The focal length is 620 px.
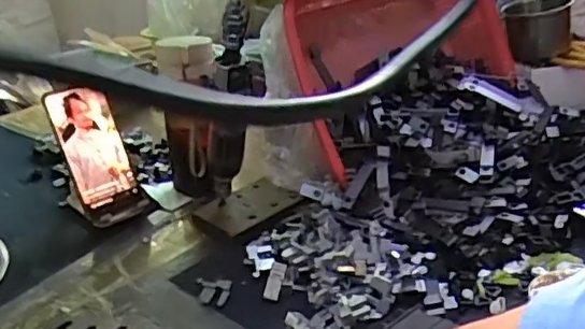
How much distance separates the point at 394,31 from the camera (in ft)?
2.998

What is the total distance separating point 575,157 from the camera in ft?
2.428

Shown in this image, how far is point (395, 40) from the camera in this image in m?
0.917

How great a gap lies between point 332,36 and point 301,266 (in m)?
0.347

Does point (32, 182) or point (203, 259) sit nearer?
point (203, 259)

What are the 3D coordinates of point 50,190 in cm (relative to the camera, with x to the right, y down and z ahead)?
(-35.1, 3.8, 89.5)

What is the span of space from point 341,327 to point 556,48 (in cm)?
65.0

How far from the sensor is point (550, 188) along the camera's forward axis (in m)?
0.683

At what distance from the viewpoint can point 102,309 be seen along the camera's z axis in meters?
0.610

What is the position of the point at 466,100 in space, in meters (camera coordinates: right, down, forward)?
(0.229, -0.084, 0.814)

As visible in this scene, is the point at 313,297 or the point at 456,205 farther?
the point at 456,205

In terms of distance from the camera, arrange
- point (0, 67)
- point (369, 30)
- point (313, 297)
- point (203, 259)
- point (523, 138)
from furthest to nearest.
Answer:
1. point (0, 67)
2. point (369, 30)
3. point (523, 138)
4. point (203, 259)
5. point (313, 297)

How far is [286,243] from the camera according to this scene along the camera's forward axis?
2.138 ft

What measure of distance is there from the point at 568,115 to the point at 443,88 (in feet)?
0.546

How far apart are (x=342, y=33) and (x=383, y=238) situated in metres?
0.335

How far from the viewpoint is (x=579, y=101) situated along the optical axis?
929 millimetres

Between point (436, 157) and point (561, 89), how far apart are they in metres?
0.275

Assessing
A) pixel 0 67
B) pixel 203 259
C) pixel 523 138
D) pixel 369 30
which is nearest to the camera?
pixel 203 259

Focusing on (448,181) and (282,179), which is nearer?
(448,181)

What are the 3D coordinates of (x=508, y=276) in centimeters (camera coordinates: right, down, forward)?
(20.2, 10.6, 58.0)

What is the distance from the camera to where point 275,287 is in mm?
603

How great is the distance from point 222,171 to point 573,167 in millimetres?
412

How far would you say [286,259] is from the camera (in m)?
0.627
